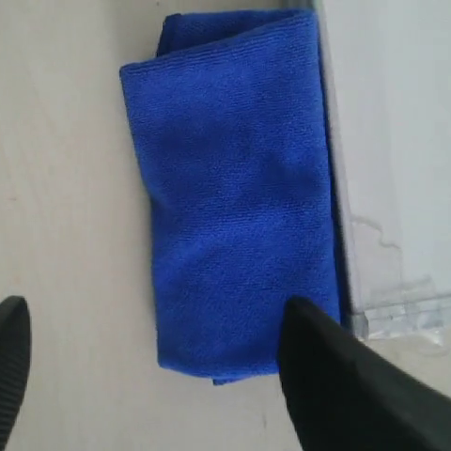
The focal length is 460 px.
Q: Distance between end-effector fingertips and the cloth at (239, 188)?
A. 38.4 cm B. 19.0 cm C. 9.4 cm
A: C.
